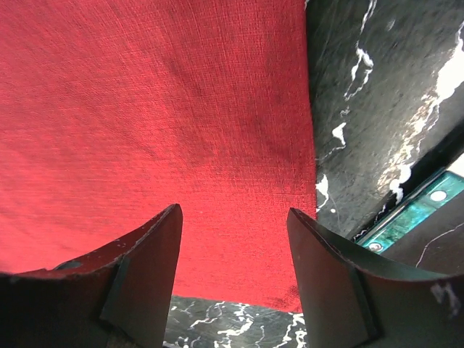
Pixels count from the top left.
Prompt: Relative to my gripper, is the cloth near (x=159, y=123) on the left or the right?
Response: left

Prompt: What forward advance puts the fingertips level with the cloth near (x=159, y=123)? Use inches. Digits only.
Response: 2

